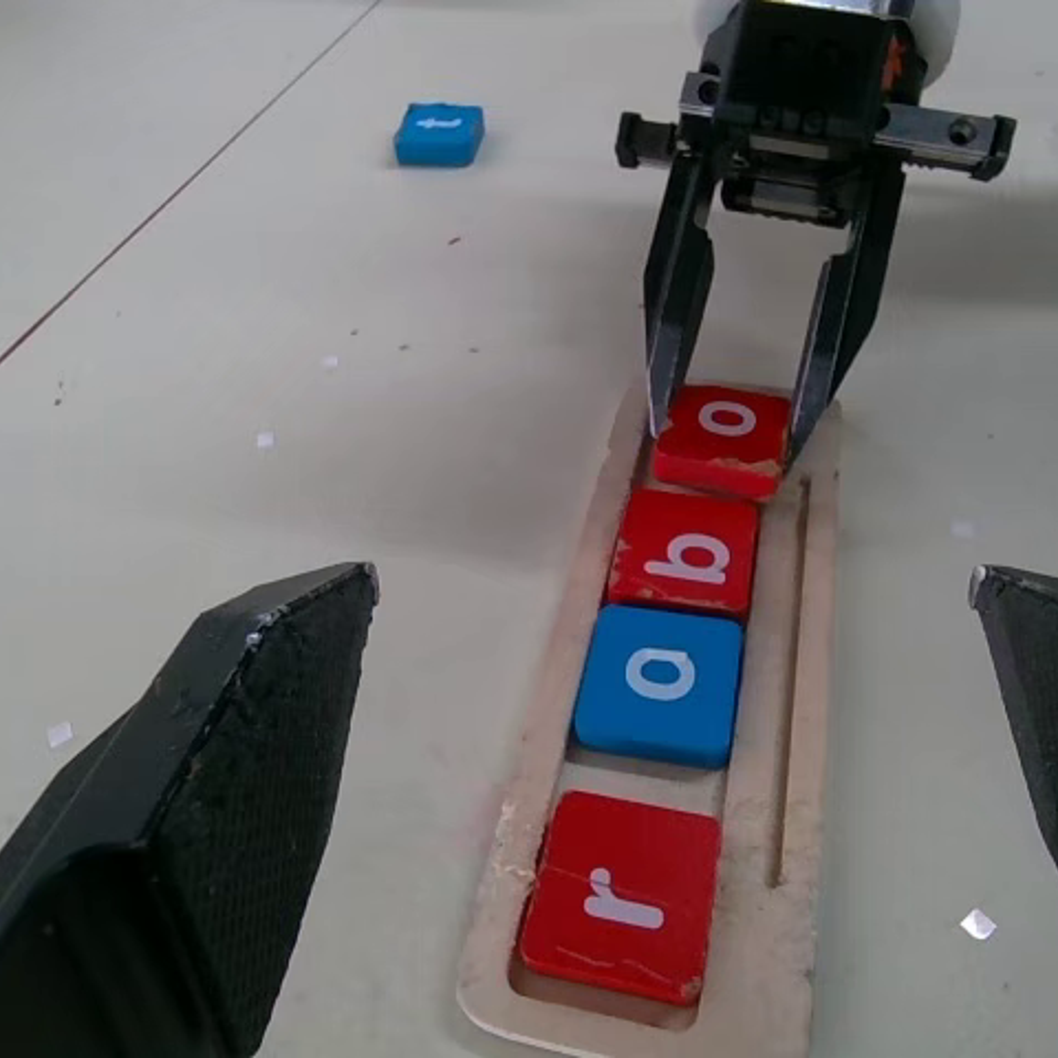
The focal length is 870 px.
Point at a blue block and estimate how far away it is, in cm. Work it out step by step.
Pixel: (657, 693)
Opposite edges: (582, 674), (737, 697)
Size in pixels = √((737 − 582)² + (697 − 674)²) = 157 px
True size ≈ 3.2 cm
Depth = focal length × true size / size in pixels = 870 × 3.2 / 157 = 17.7 cm
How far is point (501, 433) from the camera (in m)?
0.229
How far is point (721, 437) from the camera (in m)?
0.216
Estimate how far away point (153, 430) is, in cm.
23.5
